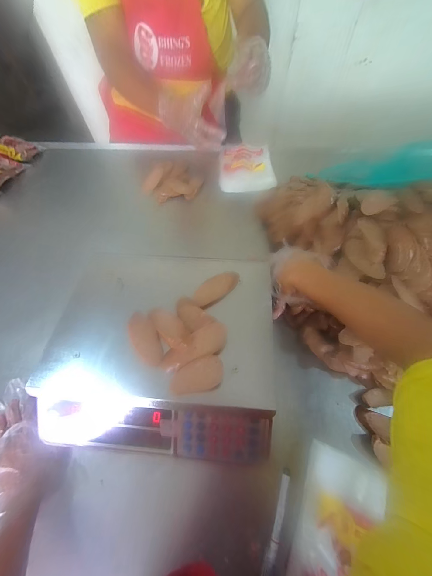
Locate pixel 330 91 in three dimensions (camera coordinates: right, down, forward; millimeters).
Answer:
(708, -1213, 1436)

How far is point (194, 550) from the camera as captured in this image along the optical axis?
0.336 metres

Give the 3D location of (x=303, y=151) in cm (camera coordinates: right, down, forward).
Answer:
(64.3, -100.3, 170.8)

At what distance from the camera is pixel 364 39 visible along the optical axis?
4.019ft

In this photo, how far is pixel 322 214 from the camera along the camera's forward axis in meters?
0.465

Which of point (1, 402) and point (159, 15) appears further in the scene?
point (159, 15)

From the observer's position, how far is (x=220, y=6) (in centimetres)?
73.6

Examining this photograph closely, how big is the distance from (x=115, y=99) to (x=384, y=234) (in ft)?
3.135

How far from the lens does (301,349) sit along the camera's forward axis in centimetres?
47.0

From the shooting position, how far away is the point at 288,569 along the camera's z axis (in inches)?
11.91

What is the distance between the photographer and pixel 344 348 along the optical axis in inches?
16.10

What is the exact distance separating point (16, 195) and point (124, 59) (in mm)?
571

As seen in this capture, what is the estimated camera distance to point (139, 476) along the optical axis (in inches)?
14.94

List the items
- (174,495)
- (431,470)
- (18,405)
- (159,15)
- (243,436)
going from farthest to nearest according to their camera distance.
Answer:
(159,15) → (18,405) → (174,495) → (243,436) → (431,470)

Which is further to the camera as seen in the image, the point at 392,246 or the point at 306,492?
the point at 392,246

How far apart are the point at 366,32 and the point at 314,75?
0.273 m

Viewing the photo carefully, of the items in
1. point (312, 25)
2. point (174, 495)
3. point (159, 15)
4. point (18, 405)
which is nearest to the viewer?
point (174, 495)

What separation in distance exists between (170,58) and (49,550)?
3.829ft

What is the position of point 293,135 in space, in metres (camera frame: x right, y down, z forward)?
(0.550, -1.092, 1.657)

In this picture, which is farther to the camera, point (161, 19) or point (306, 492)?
point (161, 19)

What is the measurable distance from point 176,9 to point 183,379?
0.973 metres

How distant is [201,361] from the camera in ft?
1.078

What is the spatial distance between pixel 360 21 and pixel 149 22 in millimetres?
1202
